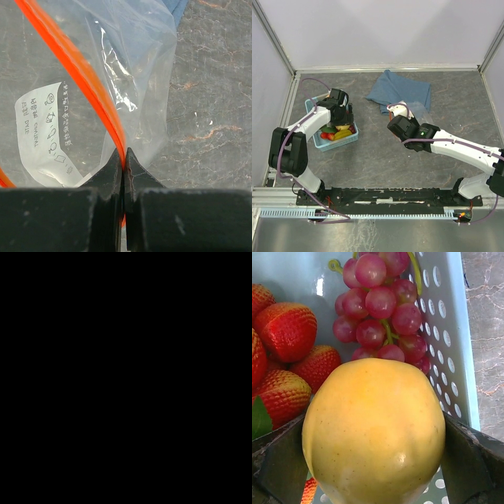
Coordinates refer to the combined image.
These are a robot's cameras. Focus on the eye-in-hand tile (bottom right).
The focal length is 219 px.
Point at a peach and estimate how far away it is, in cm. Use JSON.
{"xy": [374, 420], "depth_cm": 8.6}
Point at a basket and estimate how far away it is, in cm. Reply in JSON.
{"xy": [458, 336], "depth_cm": 9.7}
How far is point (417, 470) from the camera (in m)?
0.088
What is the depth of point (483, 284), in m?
0.166
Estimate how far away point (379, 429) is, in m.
0.085
